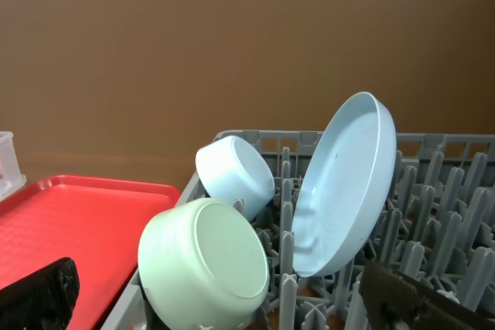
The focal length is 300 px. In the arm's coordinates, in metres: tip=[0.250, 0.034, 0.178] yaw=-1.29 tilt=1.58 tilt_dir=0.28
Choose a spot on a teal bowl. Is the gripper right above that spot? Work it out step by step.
Teal bowl: at (203, 261)
Going straight down, the gripper lands: below the image
Gap right in the image: about -0.015 m
Gap up in the image: about 0.092 m
Image right, in the arm's axes = (cos(yaw), sin(yaw)) = (cos(-1.29), sin(-1.29)) = (0.277, -0.961)
Image up, in the arm's axes = (-sin(yaw), cos(yaw)) = (0.961, 0.277)
Move = gap right * image right + gap up * image up = -0.015 * (0.277, -0.961) + 0.092 * (0.961, 0.277) = (0.084, 0.040) m
New position = tip + move = (0.250, 0.034) + (0.084, 0.040) = (0.334, 0.074) m
Length of the move = sqrt(0.084^2 + 0.040^2) = 0.093 m
Lined up (within 0.02 m)? 0.093 >= 0.02, so no
